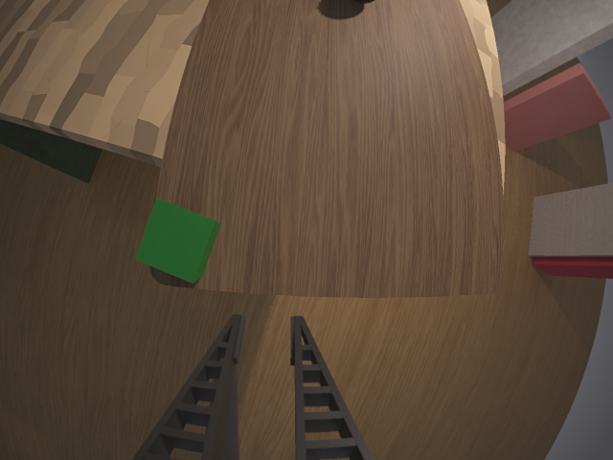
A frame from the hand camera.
**At what distance from the camera does the block at (x=177, y=241) appear?
1. 0.09 meters
2. 0.16 meters**
2. 0.16 meters

**Need depth of point (x=542, y=144) from the camera.
1. 1.73 meters
2. 13.53 meters
3. 3.44 meters
4. 6.82 meters**
1. 1.73 meters

**Looking at this photo, what's the depth of point (x=559, y=207)?
1. 1.35 meters
2. 0.66 meters**
1. 1.35 meters

**farther from camera: point (x=464, y=21) or point (x=433, y=240)?
1. point (x=464, y=21)
2. point (x=433, y=240)**
1. point (x=464, y=21)

